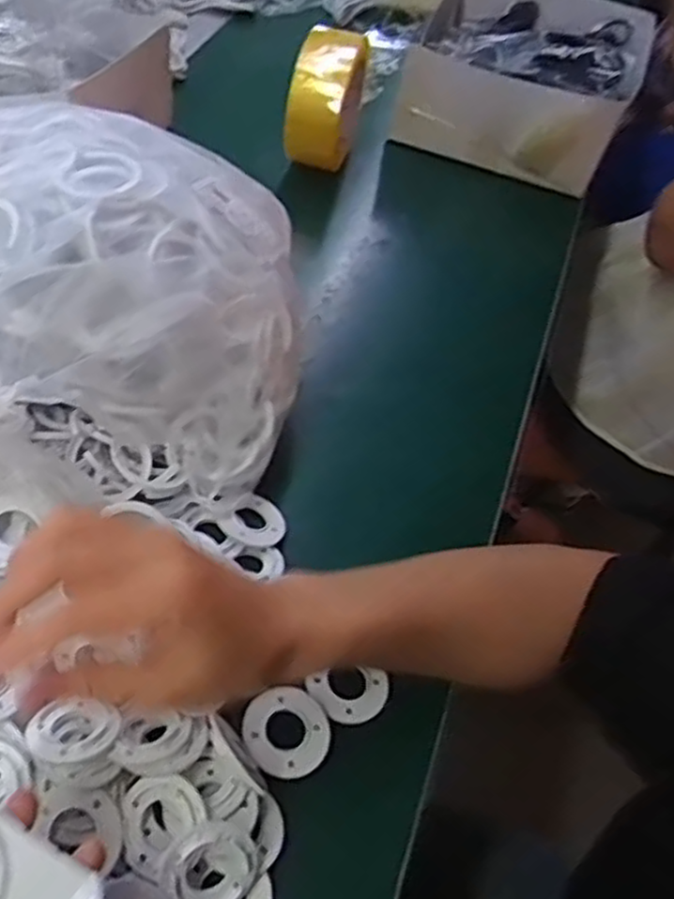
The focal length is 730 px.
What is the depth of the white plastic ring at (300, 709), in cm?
37.8
